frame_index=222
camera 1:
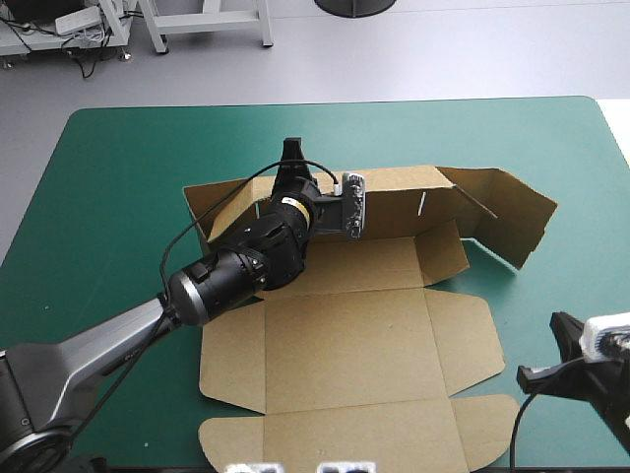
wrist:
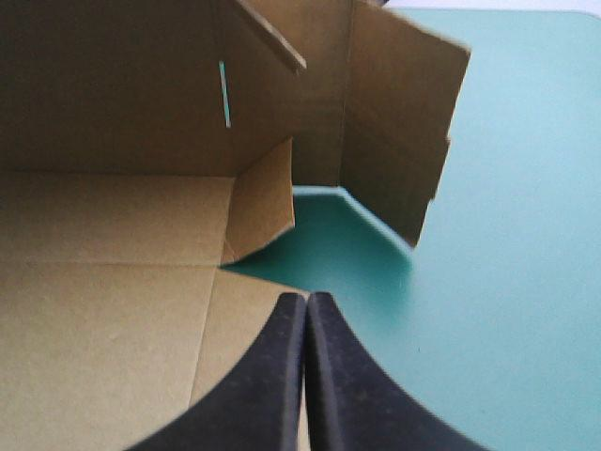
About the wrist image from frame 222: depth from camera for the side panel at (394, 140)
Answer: 353 mm
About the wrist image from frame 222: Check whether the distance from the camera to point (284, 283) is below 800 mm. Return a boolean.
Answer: true
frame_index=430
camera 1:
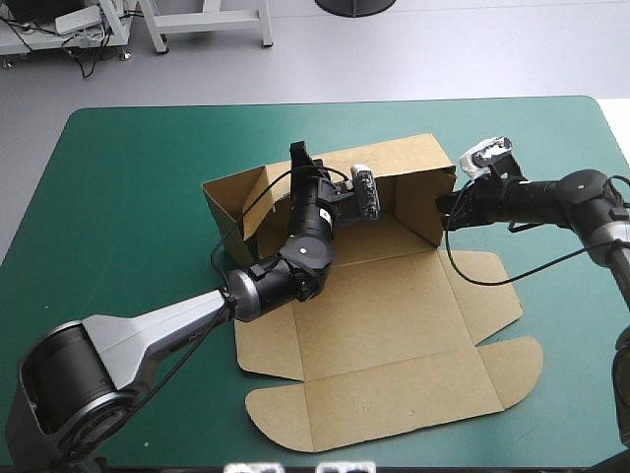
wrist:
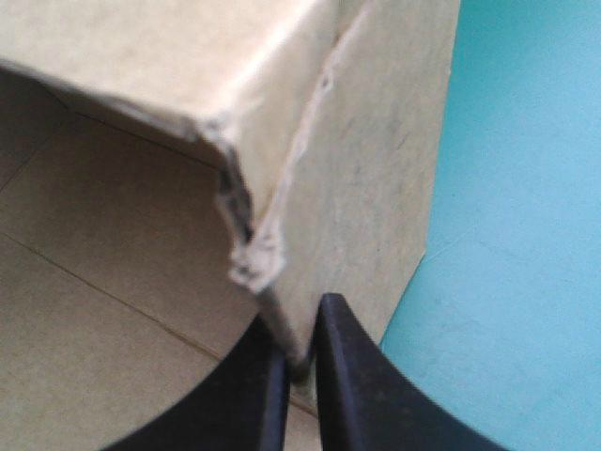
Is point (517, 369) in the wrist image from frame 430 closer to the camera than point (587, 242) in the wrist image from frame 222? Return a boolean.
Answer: true
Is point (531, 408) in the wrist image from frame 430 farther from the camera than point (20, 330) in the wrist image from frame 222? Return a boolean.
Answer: false
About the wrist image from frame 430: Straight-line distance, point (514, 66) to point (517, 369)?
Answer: 180 mm
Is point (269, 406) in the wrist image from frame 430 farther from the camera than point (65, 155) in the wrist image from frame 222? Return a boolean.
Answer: false
